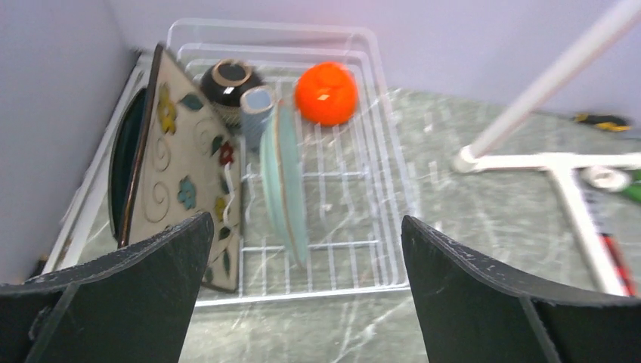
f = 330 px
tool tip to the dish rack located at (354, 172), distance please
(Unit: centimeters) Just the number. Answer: 39.7
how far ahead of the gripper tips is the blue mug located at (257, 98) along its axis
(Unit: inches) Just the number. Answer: 11.1
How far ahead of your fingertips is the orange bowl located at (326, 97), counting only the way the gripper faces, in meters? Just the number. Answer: 0.345
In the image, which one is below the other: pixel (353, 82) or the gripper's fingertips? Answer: the gripper's fingertips
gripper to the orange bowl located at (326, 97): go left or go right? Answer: right
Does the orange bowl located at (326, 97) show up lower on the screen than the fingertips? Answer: no
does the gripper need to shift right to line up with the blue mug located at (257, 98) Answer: no
